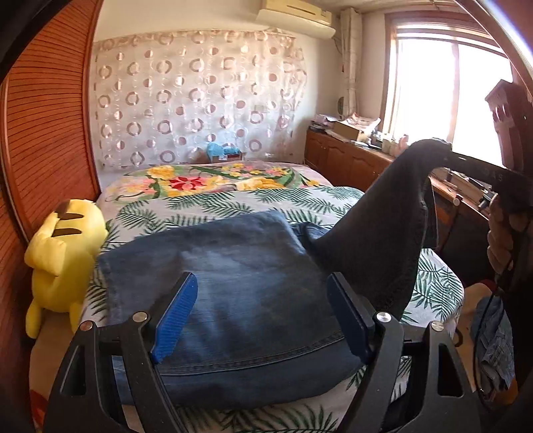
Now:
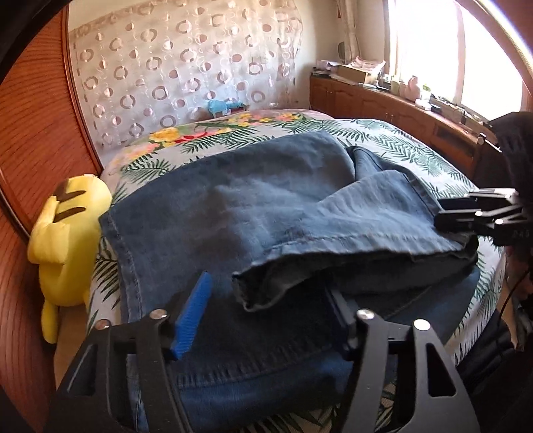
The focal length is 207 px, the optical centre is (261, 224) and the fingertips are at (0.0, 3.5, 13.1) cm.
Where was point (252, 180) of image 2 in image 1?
[207, 250]
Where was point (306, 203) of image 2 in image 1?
[244, 272]
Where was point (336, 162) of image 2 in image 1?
[279, 238]
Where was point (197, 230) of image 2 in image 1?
[163, 282]
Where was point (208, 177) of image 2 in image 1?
[176, 244]
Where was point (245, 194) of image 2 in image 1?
[199, 261]
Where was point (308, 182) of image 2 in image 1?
[251, 254]
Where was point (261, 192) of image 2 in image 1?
[210, 261]
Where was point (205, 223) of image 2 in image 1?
[169, 278]
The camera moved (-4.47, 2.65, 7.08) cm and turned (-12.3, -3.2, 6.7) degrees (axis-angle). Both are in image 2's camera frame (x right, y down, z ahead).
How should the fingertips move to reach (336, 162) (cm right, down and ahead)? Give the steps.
Match in image 1: (279, 238)
Lens distortion: too large to triangulate
Depth by eye ≈ 20.2 cm
Right of the camera ≈ 8.0 cm
Down from the camera ≈ -6.6 cm
From the fingertips = (right, down, depth) - fingertips = (8.0, -6.6, 20.2) - (0.0, 3.5, 13.1) = (8.0, -10.1, 7.1) cm
Between the fingers? no
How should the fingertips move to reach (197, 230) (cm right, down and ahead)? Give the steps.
Match in image 1: (163, 282)
Lens distortion: too large to triangulate
Depth by eye ≈ 16.3 cm
Right of the camera ≈ -5.3 cm
Down from the camera ≈ 0.5 cm
From the fingertips = (right, down, depth) - fingertips = (-5.3, 0.5, 16.3) - (0.0, 3.5, 13.1) = (-5.3, -3.0, 3.2) cm
Between the fingers? no
